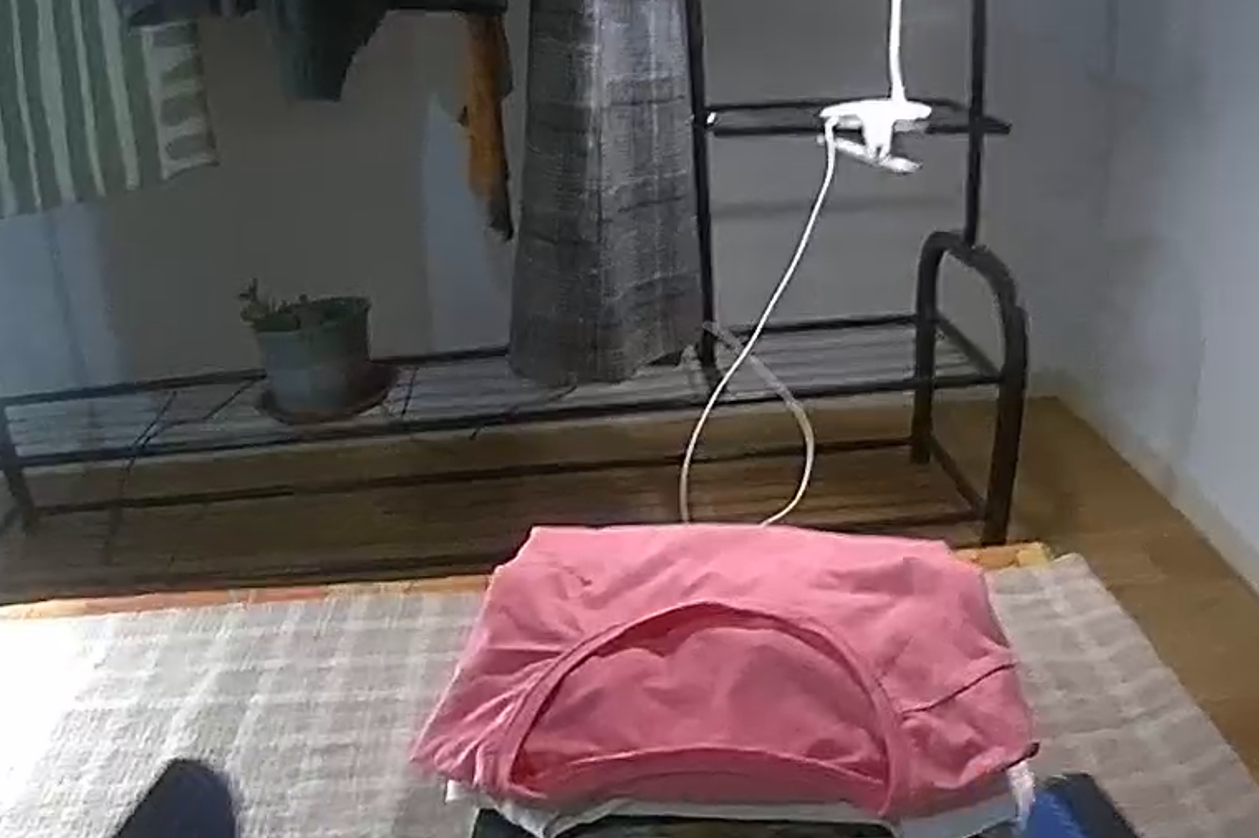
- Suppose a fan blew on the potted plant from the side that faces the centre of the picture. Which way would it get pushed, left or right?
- left
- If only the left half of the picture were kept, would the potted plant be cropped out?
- no
